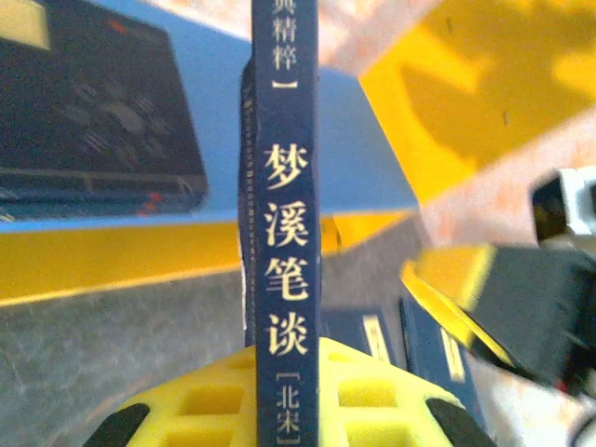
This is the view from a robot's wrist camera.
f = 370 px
In the real scene, the surface at 118,113 and the surface at 560,413 are separated by 0.733m, point to point.
The camera is separated from the surface at 200,163 by 0.227m.
Of the surface at 118,113 and the surface at 560,413, the camera is closer to the surface at 118,113.
The photo places the surface at 100,306 at a depth of 0.315m.
Seen from the camera, the surface at 413,181 lies at a depth of 0.454m.
From the lens, the surface at 60,342 is about 0.286m away.
The distance from the surface at 100,306 to the surface at 400,192 is 0.335m.
From where the picture was taken, the surface at 400,192 is about 0.432m away.
